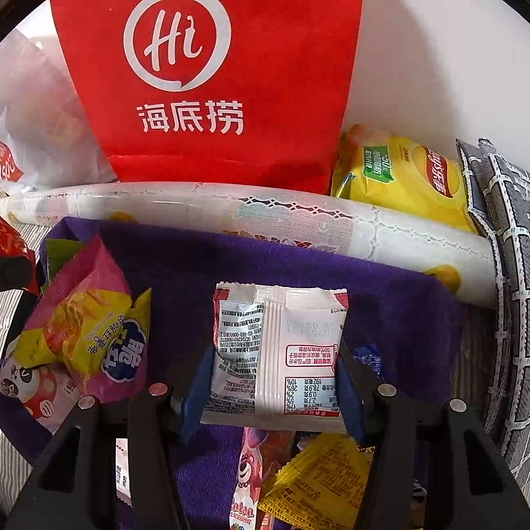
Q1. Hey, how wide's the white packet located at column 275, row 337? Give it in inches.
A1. 2.0 inches wide.

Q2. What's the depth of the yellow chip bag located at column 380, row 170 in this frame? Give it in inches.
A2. It's 7.2 inches away.

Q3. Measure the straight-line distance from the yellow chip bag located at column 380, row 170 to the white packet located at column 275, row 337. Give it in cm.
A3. About 16.6 centimeters.

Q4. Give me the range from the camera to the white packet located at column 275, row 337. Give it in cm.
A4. I'd say 10.3 centimeters.

